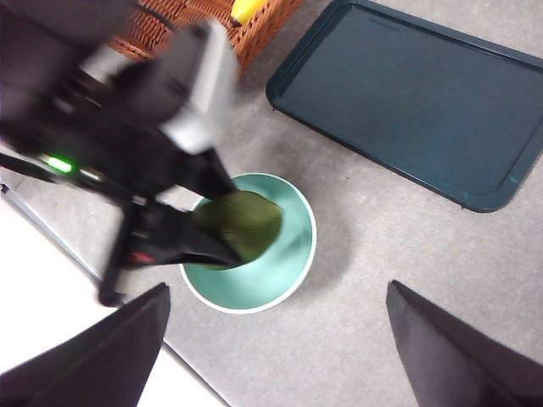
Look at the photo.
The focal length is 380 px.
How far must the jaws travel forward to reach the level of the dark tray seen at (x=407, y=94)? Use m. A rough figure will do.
0.29 meters
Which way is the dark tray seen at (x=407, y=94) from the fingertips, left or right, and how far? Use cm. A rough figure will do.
right by 13 centimeters
